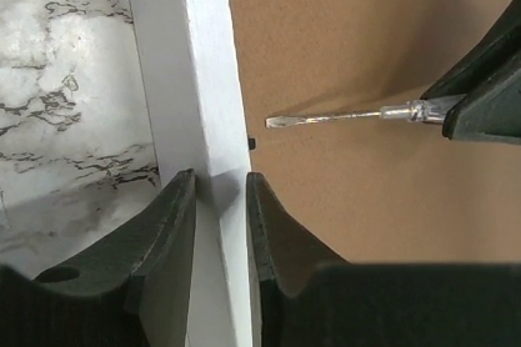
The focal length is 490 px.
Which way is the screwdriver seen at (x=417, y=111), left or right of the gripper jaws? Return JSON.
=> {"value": "right"}
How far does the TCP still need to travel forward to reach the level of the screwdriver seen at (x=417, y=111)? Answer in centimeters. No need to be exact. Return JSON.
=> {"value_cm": 5}
